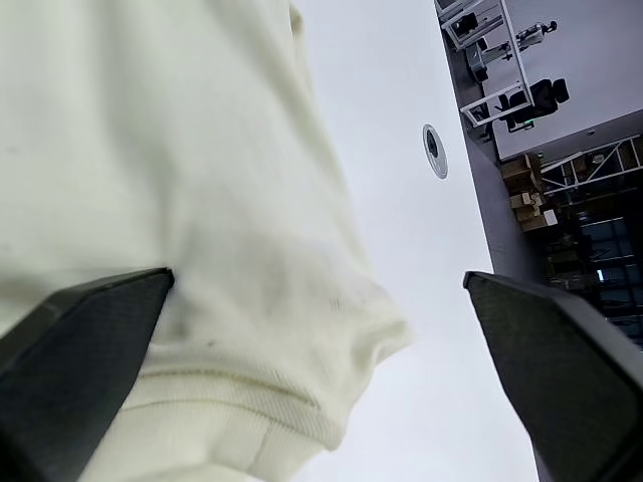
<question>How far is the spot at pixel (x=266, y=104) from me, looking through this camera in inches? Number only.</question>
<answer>5.2</answer>
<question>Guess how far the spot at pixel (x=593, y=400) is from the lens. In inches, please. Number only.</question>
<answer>2.0</answer>
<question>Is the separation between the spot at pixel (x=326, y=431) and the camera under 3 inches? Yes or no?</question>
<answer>no</answer>
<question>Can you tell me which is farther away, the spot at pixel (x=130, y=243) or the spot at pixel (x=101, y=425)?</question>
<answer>spot at pixel (x=130, y=243)</answer>
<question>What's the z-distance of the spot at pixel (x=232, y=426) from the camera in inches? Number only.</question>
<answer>3.6</answer>
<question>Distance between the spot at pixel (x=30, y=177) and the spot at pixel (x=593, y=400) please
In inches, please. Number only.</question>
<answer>5.0</answer>
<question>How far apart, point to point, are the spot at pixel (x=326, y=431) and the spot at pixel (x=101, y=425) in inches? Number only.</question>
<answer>2.6</answer>
